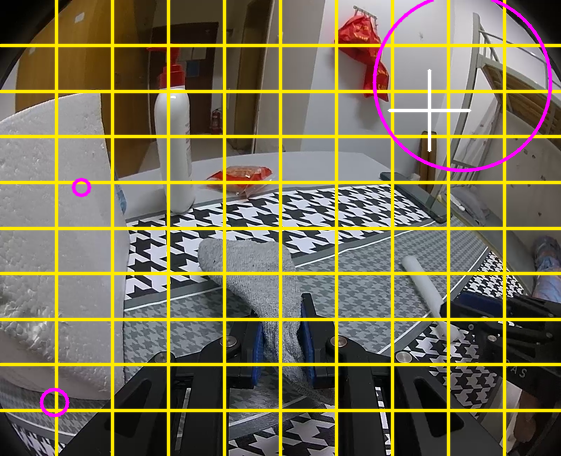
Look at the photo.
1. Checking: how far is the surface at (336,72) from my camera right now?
95.6 cm
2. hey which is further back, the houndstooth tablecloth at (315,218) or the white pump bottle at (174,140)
The houndstooth tablecloth
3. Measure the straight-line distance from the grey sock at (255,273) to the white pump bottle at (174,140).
16.5 cm
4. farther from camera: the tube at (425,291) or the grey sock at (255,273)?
The tube
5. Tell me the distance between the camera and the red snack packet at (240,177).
27.3 cm
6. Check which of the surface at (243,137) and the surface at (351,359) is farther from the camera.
The surface at (243,137)
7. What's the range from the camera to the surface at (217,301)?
16.0 cm
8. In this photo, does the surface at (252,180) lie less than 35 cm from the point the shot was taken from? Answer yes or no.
Yes
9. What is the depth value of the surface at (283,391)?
11.5 cm
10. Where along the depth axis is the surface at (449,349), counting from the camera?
13.7 cm
